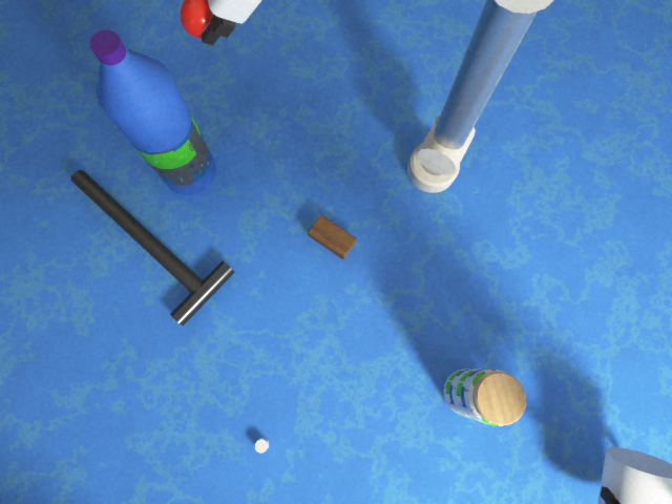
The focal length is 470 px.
what depth is the jar @ 485,396 at
Answer:
558 millimetres
Depth-wise, how much farther is pixel 441,148 than the bottle @ 151,114?
Answer:
119 millimetres
Estimate the depth separation of pixel 656,277 relative to pixel 604,471.
Answer:
146 millimetres
Report the depth value at the mug @ 636,477.
Answer:
562 millimetres
